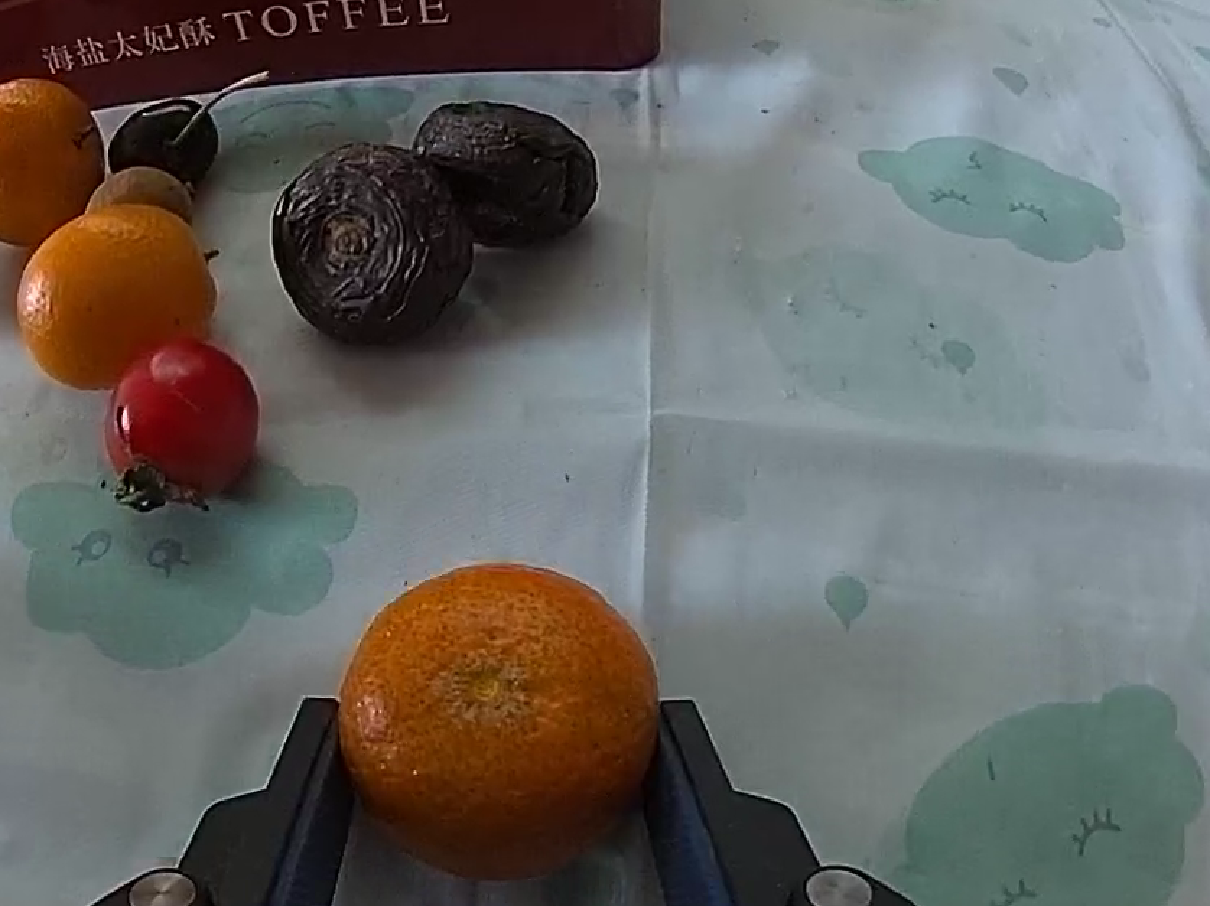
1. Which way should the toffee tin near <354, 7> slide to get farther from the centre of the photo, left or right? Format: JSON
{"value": "left"}
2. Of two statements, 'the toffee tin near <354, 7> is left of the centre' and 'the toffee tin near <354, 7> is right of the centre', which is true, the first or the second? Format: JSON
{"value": "the first"}
